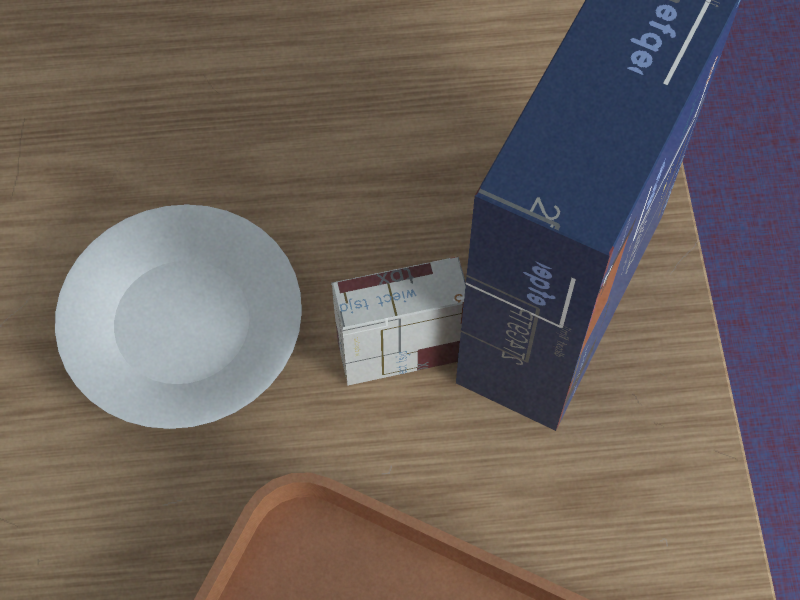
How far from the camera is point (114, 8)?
2.925 feet

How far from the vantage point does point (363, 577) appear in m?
0.729

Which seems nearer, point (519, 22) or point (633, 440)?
point (633, 440)

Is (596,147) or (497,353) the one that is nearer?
(596,147)

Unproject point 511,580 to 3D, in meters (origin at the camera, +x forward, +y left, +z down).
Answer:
(0.713, -0.058, 0.147)

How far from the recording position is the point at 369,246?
817mm

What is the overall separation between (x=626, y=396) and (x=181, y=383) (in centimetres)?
25.4

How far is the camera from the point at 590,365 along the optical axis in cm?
78.4

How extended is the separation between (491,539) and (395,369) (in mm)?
110

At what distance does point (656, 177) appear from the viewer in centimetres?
62.6

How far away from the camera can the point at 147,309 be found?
0.795 m

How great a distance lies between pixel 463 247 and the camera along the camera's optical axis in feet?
2.680

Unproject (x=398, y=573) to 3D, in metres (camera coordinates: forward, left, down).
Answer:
(0.730, 0.001, 0.147)

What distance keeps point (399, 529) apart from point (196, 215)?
22.6 centimetres

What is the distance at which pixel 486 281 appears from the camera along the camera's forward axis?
0.647 meters

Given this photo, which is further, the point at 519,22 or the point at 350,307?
the point at 519,22

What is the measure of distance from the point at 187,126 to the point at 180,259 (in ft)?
0.315
